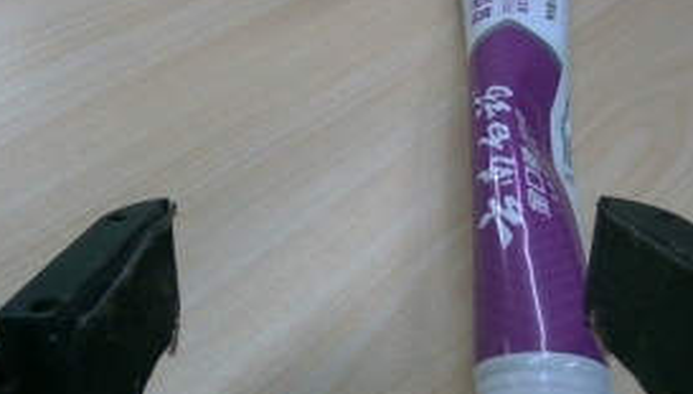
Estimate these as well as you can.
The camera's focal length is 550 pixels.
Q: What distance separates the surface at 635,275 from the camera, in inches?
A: 3.3 inches.
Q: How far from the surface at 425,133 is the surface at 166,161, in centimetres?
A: 8.3 centimetres.
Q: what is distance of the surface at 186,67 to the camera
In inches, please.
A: 7.3 inches.
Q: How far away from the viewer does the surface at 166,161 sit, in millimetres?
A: 164 millimetres.
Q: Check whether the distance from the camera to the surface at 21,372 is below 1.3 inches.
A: Nope.
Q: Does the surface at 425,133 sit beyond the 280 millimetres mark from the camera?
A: Nope.
